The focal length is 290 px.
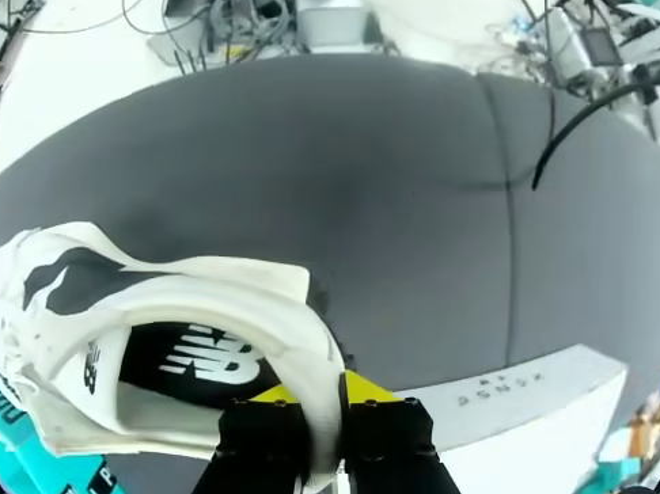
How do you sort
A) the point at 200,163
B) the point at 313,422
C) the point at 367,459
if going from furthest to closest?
the point at 200,163, the point at 313,422, the point at 367,459

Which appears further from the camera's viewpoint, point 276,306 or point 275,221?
point 275,221

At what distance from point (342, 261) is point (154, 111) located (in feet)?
0.888

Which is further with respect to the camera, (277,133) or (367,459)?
(277,133)

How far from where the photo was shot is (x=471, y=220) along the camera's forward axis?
0.893 feet

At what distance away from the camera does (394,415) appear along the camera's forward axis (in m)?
0.077

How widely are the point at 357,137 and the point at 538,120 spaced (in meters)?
0.253

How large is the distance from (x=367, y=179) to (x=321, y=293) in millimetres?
117

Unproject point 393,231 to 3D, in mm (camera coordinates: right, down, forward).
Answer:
(60, -15, 269)

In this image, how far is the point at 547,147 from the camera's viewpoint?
27.6 cm

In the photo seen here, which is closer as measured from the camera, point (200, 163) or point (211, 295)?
point (211, 295)

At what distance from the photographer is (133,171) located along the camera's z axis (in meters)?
0.256

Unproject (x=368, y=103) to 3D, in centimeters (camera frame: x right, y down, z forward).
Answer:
(3.9, -14.6, 26.5)

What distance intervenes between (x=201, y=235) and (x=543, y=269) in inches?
15.26

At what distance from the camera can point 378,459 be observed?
6.2 centimetres

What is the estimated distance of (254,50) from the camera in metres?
0.851

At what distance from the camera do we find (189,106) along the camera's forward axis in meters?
0.257

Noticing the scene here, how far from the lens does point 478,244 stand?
0.273 meters

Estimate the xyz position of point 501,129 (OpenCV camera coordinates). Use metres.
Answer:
(0.200, -0.141, 0.273)

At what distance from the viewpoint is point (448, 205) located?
271 millimetres

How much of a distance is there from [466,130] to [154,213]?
1.129 feet

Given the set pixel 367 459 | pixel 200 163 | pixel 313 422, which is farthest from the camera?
pixel 200 163

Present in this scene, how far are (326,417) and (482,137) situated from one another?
311 mm
